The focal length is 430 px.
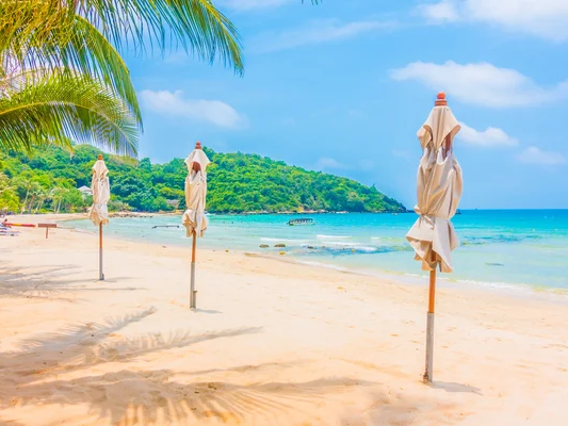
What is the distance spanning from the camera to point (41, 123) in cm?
567

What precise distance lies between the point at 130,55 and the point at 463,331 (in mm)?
5107

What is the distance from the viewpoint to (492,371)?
13.1 feet

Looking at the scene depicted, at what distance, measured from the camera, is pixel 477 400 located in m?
3.25

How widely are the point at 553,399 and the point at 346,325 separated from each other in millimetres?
2489

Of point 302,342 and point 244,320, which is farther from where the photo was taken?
point 244,320

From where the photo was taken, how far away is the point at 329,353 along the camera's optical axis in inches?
166

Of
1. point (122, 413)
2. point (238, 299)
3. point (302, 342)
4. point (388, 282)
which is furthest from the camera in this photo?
point (388, 282)

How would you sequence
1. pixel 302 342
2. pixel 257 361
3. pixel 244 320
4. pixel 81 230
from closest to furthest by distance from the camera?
pixel 257 361, pixel 302 342, pixel 244 320, pixel 81 230

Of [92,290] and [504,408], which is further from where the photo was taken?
[92,290]

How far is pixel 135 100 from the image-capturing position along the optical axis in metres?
4.93

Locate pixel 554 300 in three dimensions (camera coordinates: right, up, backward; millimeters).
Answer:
(6313, -2053, -10009)

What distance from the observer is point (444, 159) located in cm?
318

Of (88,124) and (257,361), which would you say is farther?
(88,124)

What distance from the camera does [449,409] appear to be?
3056 millimetres

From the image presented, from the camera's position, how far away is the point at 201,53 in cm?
335

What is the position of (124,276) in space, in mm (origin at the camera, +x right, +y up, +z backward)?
(-3148, -1251, -8355)

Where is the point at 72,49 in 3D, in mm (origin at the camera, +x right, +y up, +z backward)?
(-1776, 1376, -3566)

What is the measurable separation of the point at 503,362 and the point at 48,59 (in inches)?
198

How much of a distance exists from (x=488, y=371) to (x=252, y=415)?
2422 mm

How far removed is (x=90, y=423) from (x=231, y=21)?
313cm

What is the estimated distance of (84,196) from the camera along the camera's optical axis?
7200cm

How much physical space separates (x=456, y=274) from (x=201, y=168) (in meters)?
11.5
